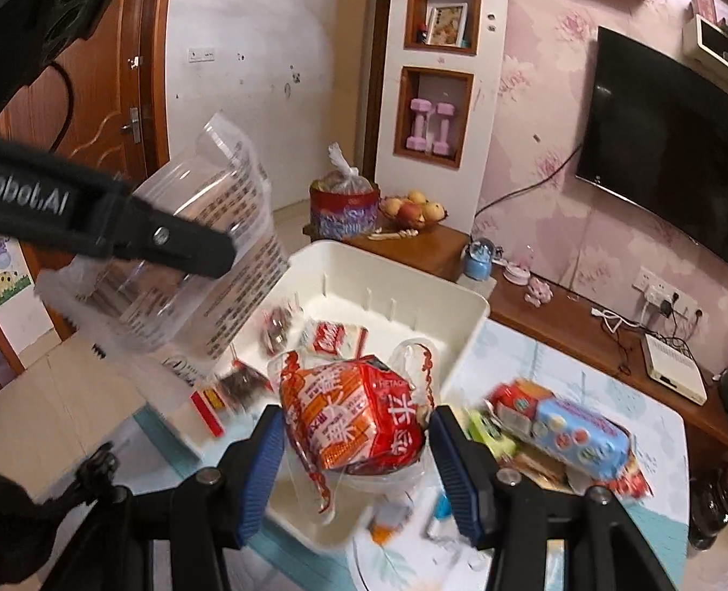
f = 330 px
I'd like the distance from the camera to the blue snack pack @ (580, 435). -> 232 mm.
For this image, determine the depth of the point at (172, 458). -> 254 mm.
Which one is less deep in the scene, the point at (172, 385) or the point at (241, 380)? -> The point at (172, 385).
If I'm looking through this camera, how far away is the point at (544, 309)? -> 1056 mm.
